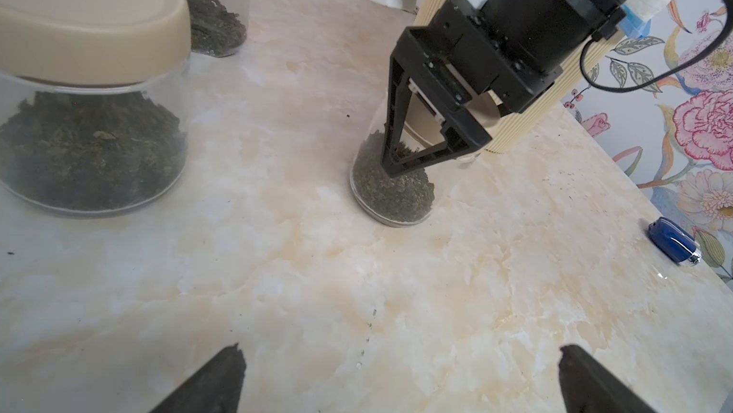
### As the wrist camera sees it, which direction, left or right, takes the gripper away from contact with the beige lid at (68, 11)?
Right.

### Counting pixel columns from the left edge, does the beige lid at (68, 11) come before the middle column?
Yes.

